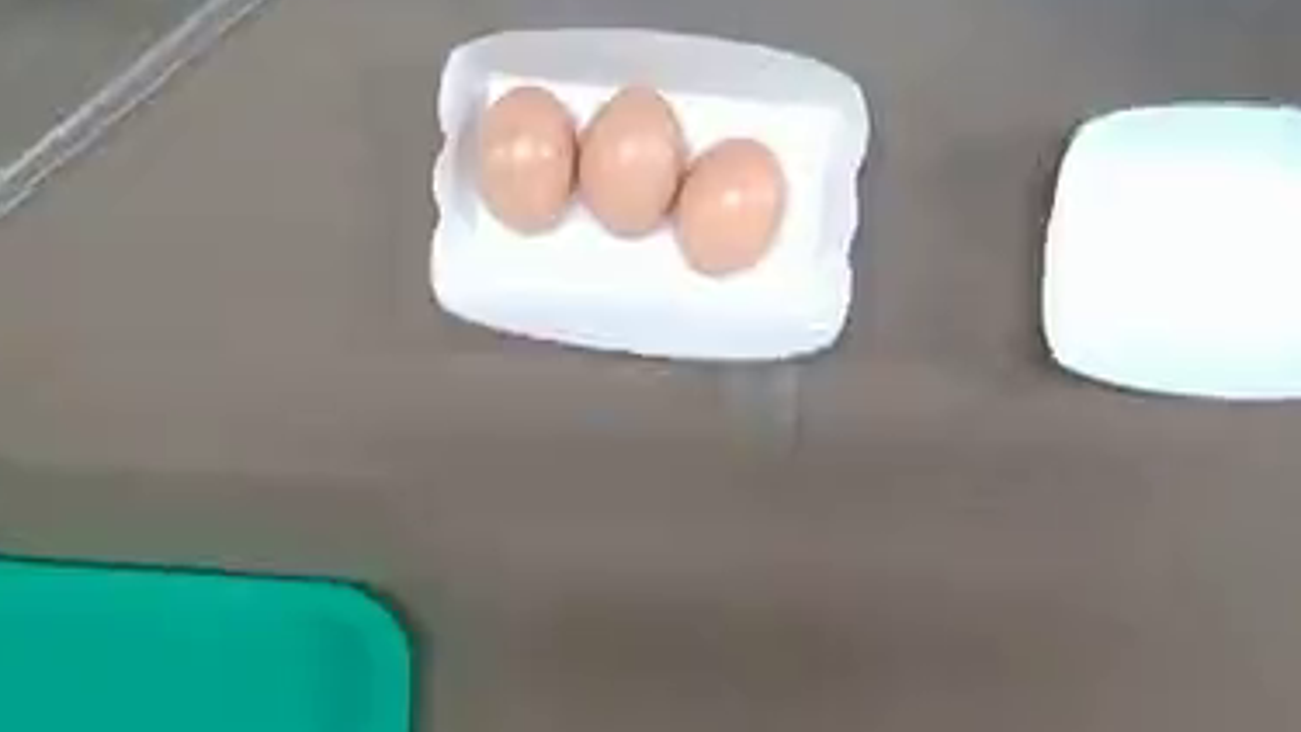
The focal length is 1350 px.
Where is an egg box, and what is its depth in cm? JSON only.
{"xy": [574, 286], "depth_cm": 55.9}
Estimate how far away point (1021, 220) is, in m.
0.566
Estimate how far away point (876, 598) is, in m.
0.602
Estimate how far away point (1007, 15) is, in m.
0.549
